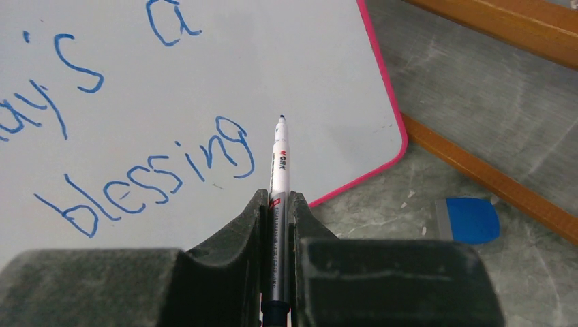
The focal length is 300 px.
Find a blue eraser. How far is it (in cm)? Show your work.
Location: (466, 214)
Edge pixels: (437, 221), (498, 221)
Span in the image = 498 - 437 = 61 px
Physical span ≈ 5.3 cm
Distance from the camera = focal length · physical span / span in the image = 300 · 5.3 / 61 = 26.1 cm
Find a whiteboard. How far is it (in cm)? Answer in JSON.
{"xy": [151, 85], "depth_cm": 23.1}
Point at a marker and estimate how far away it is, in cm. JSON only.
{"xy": [275, 292], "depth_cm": 10.2}
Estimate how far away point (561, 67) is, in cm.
32.6
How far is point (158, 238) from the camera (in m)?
0.285
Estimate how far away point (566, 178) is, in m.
0.283
